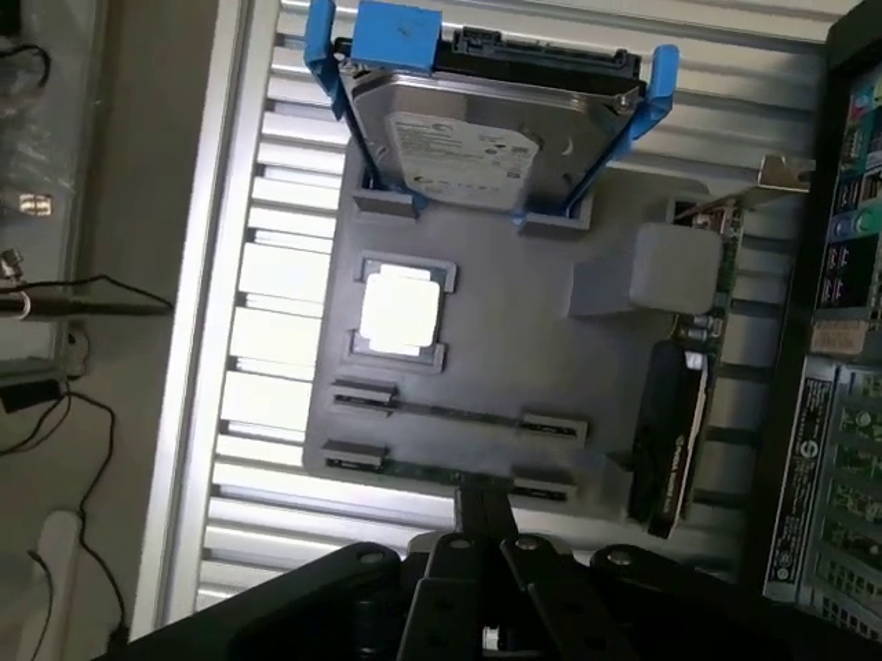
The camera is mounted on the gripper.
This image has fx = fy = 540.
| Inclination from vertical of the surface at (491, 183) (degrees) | 2 |
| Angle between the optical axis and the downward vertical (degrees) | 1 |
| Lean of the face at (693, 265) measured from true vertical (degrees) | 89 |
